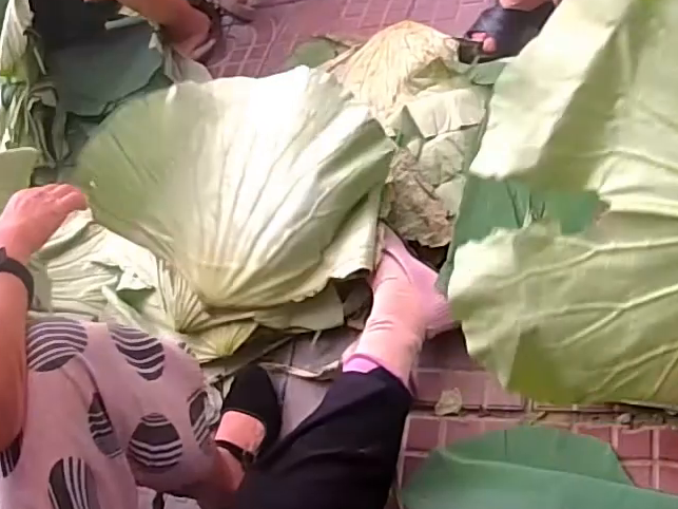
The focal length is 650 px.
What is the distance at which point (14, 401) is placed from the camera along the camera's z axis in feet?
1.601

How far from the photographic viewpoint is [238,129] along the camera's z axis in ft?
3.158

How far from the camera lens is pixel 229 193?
948 millimetres

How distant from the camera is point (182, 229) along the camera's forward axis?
979mm

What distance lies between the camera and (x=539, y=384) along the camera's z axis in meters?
0.526

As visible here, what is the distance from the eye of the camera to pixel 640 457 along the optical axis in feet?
2.173

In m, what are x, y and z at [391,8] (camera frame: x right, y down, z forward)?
(0.085, -0.508, 1.279)

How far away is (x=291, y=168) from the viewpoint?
0.894 metres

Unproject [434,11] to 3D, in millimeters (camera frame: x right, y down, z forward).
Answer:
(169, -491, 1238)

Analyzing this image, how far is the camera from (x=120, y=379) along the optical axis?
565 millimetres

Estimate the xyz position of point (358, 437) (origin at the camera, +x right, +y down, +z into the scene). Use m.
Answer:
(0.014, 0.182, 0.640)

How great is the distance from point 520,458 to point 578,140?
399 millimetres

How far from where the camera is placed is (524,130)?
526mm

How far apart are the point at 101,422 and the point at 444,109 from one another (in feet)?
2.168
